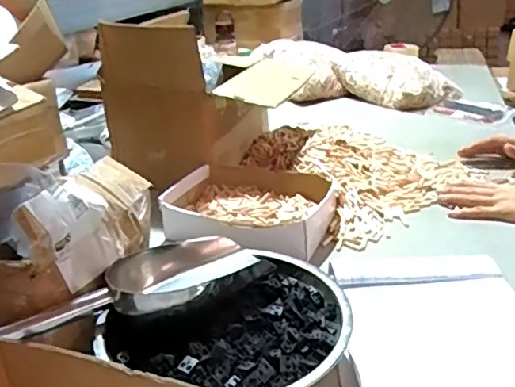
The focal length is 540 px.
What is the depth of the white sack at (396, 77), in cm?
149.2
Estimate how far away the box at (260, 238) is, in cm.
83.7
